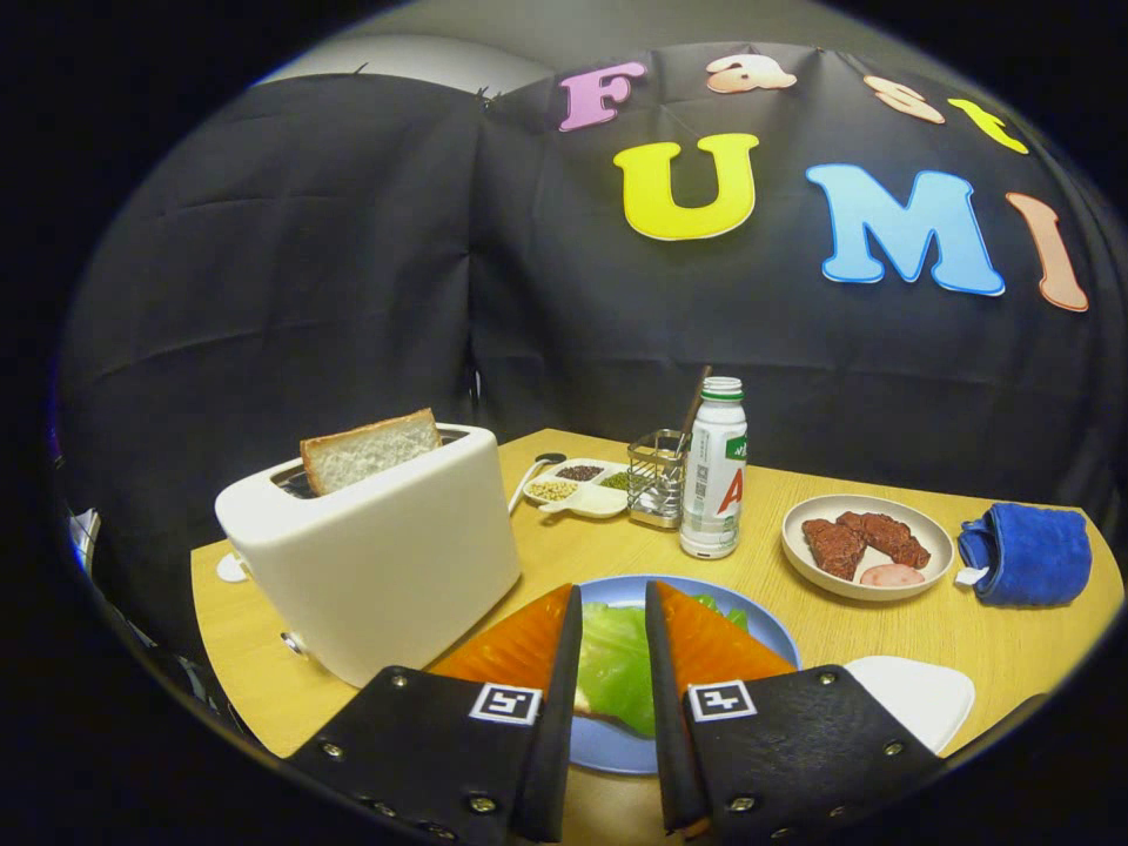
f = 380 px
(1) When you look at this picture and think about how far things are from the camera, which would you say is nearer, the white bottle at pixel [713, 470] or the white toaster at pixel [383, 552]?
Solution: The white toaster
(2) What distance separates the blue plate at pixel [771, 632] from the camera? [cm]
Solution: 21.6cm
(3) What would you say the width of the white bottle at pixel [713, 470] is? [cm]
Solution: 5.5cm
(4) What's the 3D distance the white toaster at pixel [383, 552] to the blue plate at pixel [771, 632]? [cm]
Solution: 26.3cm
